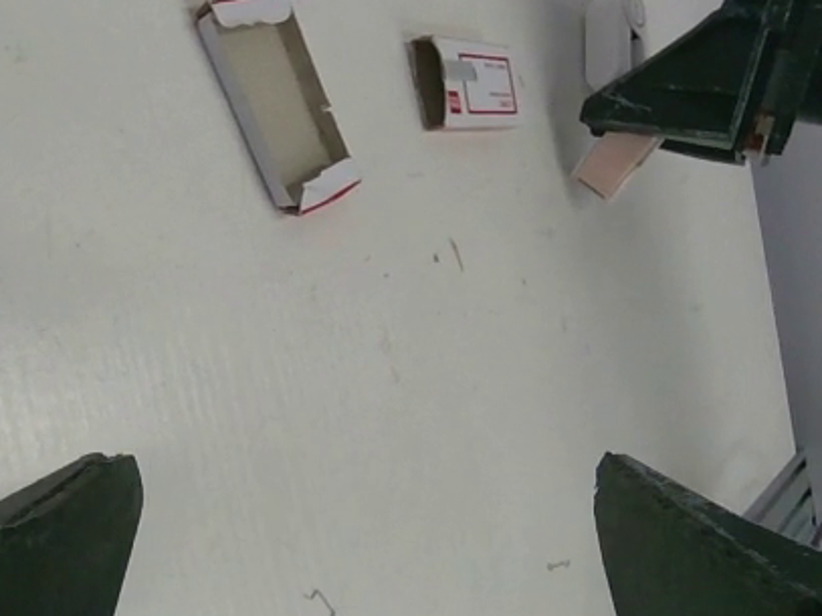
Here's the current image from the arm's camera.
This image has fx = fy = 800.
the box @ (x=249, y=31) approach depth from fingertips (millimetres) = 183
left/right shift for the box @ (x=249, y=31) (millimetres; count right as positive) = -41
